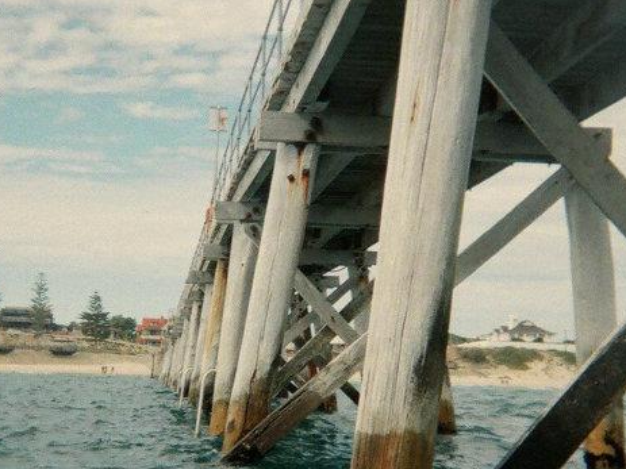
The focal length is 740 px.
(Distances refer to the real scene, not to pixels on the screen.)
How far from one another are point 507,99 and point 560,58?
9.18 feet

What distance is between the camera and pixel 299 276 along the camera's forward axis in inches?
406

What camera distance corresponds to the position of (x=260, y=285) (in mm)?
9145

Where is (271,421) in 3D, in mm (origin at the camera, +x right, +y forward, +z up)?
(-478, 8261, -2094)

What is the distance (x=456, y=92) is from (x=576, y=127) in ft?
2.89

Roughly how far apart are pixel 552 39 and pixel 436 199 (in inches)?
159

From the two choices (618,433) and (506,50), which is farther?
(618,433)

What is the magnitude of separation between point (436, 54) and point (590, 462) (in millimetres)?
6887

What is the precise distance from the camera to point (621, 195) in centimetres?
469

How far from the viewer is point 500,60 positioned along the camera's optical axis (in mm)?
4511

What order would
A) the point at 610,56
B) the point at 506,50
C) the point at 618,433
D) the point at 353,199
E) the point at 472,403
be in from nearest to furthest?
the point at 506,50, the point at 610,56, the point at 618,433, the point at 353,199, the point at 472,403

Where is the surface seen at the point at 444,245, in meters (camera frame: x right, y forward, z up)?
(0.69, 4.03, -0.06)

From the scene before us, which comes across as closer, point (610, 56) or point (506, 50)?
point (506, 50)

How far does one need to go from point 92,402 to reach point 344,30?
21.4 meters

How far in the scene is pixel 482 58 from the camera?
421cm

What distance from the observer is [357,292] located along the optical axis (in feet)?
46.0

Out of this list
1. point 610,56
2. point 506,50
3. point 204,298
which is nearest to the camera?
point 506,50

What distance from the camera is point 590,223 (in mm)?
8373

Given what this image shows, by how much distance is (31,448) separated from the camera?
38.6 feet

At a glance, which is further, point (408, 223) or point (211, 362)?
point (211, 362)

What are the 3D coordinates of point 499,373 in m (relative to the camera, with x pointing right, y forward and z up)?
(16.80, 69.10, -12.71)

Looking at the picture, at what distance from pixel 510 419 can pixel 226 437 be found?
48.2 ft

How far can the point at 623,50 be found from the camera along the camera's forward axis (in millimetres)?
7541
